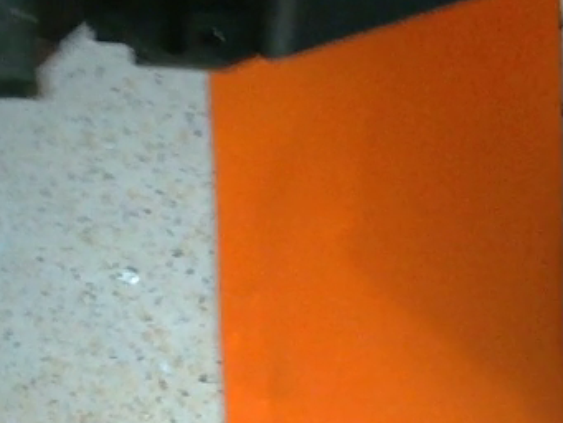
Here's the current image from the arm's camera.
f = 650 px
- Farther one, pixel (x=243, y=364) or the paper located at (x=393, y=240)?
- Pixel (x=243, y=364) is more distant.
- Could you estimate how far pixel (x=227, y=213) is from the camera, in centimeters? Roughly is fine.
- I'd say 19 centimeters.
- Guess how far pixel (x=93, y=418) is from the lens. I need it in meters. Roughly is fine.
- Around 0.24 meters.
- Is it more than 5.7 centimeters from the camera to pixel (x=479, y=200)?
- yes
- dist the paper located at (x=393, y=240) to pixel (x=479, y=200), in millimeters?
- Approximately 23 millimeters.
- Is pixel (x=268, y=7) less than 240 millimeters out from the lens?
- yes
